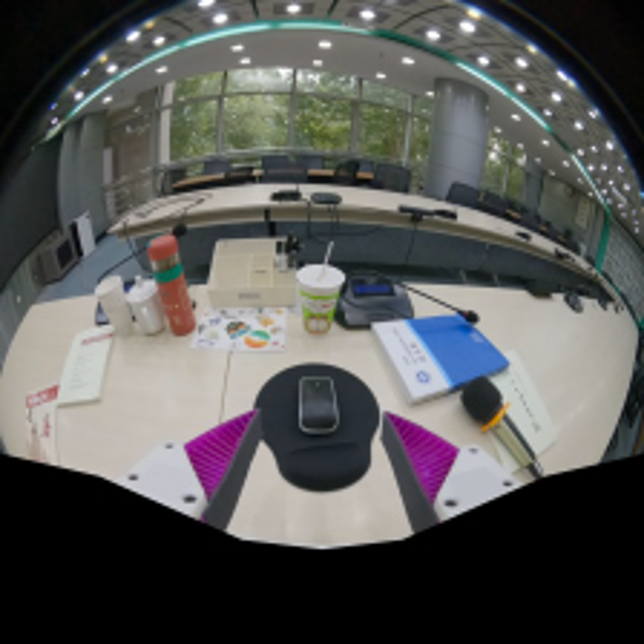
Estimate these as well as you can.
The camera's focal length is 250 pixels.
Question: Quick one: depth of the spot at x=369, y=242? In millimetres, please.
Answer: It's 1943 mm away.

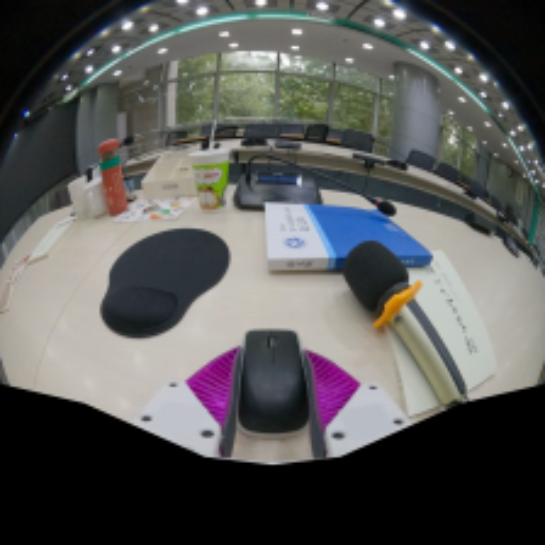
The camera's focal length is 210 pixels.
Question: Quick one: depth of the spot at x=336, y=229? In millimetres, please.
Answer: It's 352 mm away.

